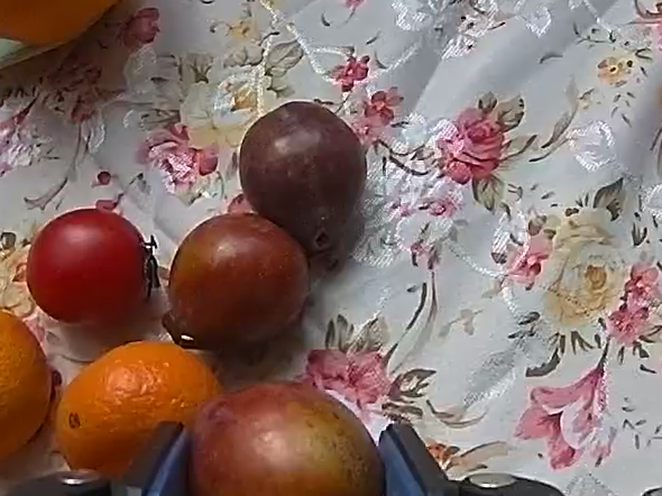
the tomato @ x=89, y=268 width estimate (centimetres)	3.6
